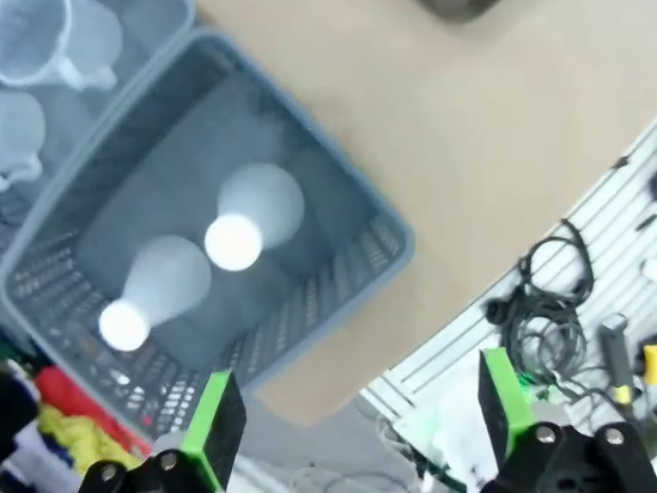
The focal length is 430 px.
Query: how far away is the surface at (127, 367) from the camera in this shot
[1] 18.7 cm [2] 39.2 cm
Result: [2]
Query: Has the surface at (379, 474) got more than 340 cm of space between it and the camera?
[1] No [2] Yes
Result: [1]
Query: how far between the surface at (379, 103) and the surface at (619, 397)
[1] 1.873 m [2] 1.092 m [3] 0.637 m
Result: [3]
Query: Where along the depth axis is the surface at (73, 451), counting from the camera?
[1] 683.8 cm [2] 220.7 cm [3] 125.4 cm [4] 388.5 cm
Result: [3]
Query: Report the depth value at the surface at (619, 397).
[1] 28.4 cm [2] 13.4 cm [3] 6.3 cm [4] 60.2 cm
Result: [4]
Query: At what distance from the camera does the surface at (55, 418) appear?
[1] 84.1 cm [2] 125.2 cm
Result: [2]
